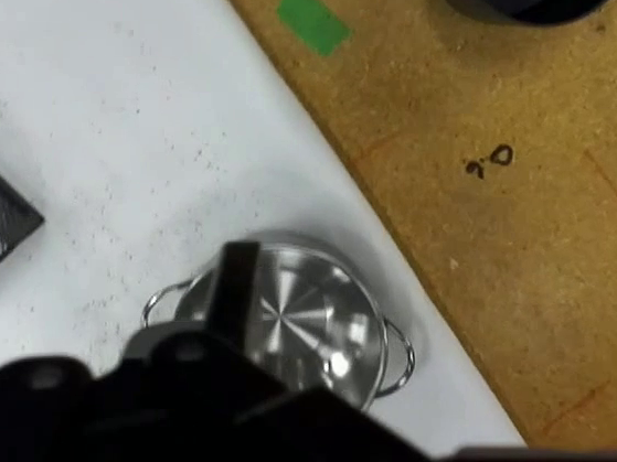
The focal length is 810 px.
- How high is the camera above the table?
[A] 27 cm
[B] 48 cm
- B
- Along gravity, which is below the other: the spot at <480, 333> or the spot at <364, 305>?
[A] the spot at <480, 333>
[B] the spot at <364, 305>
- A
